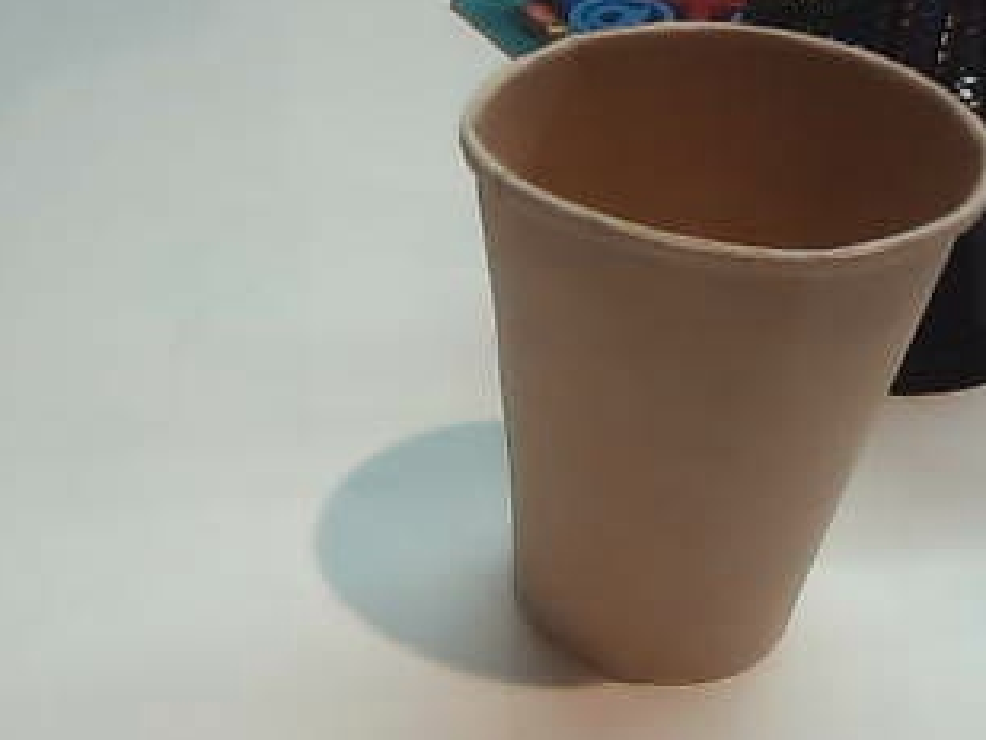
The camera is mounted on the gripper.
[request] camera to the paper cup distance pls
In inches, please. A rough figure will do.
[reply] 8 inches
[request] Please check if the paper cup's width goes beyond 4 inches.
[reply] no
